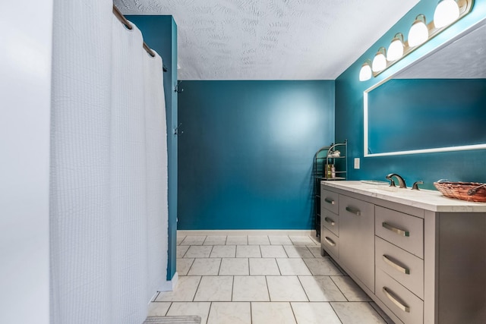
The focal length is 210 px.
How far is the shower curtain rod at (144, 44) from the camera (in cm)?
112.3
